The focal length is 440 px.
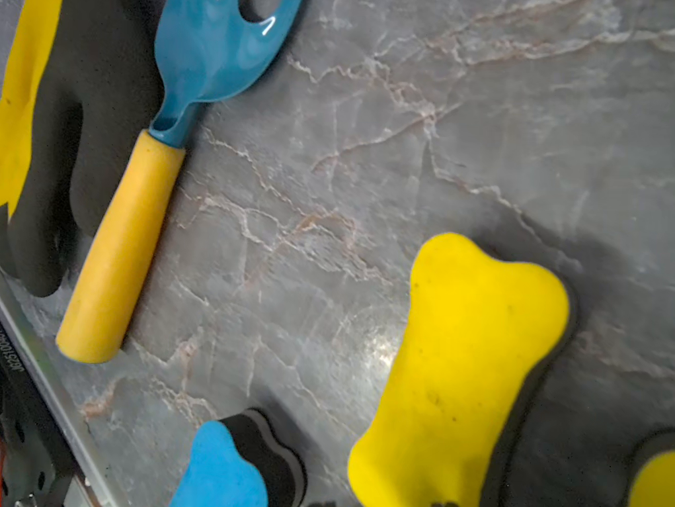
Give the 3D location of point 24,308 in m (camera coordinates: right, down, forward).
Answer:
(-0.192, 0.032, 0.292)

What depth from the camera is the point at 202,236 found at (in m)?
0.189

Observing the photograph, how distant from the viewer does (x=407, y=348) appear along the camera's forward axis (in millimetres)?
107

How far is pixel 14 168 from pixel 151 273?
0.087 m

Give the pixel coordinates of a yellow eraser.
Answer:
(467, 388)

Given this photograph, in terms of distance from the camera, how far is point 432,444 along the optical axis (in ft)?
0.326

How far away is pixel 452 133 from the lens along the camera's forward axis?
0.411 ft

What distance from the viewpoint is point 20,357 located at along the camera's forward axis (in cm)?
29.6

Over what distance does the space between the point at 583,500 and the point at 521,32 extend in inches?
4.36

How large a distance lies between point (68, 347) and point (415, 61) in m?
0.181

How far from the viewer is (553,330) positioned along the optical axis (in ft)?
0.288

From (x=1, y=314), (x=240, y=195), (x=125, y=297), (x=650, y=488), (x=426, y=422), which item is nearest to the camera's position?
(x=650, y=488)

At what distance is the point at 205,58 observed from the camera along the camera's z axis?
7.06 inches

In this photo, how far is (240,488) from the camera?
5.60 inches

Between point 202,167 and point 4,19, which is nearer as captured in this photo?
point 202,167

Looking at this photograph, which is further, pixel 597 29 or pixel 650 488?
pixel 597 29

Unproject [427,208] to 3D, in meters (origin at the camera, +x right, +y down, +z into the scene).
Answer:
(0.027, -0.012, 0.129)
